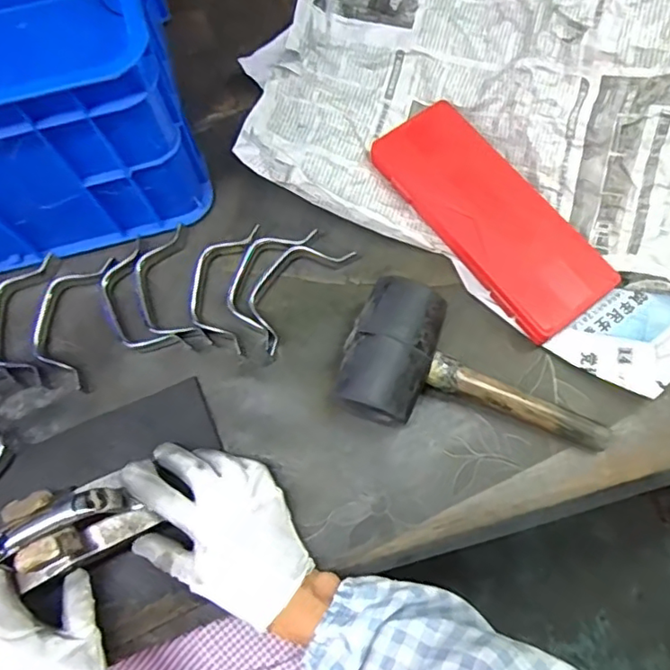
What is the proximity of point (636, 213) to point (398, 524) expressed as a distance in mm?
359

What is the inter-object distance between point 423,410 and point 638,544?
3.063 ft

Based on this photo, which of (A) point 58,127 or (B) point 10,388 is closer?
(A) point 58,127

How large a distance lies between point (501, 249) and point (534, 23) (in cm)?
22.4

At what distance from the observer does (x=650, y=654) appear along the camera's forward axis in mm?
1146

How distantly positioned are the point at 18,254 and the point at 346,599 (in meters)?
0.427

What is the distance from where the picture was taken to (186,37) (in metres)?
0.671

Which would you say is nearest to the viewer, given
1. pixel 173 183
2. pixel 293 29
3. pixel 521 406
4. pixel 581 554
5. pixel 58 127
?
pixel 58 127

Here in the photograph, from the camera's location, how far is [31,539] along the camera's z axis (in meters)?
0.397

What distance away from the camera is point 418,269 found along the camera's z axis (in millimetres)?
561

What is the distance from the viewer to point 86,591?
1.478ft

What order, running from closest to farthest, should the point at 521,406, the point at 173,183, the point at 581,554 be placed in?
the point at 521,406, the point at 173,183, the point at 581,554

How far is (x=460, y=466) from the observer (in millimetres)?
502

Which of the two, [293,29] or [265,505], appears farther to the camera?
[293,29]

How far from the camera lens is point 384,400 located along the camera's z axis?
0.460 meters

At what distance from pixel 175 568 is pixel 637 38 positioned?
581 mm

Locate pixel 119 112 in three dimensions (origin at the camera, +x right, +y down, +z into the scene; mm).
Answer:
(-159, -164, 438)

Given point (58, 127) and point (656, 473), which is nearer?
point (58, 127)

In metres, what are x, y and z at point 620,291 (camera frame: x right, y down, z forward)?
(0.272, -0.041, 0.544)

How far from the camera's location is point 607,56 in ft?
1.678

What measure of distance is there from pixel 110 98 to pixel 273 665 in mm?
463

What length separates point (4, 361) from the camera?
52.8 centimetres

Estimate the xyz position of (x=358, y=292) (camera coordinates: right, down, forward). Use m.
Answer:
(0.023, -0.040, 0.557)
